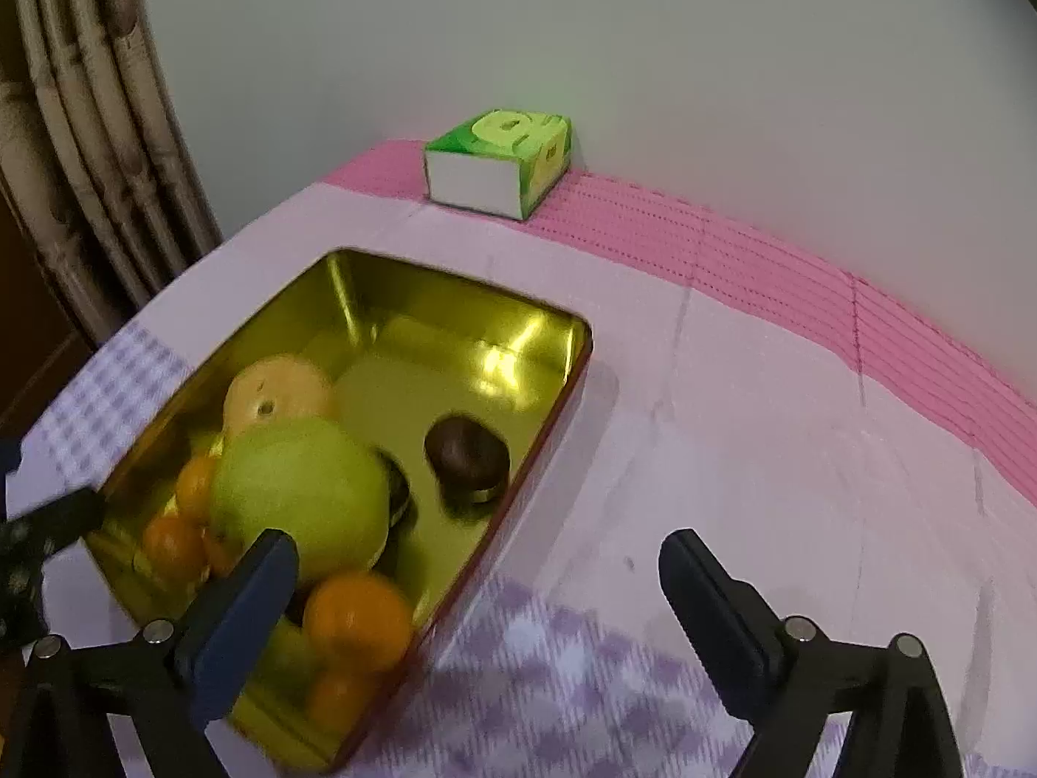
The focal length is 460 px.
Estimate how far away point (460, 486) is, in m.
0.202
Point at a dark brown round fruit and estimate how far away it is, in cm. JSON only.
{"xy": [466, 455], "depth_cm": 19.9}
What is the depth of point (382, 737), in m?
0.150
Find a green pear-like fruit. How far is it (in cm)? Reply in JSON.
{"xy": [302, 478], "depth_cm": 13.9}
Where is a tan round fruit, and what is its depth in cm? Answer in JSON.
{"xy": [278, 388], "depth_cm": 20.2}
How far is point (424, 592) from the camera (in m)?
0.190
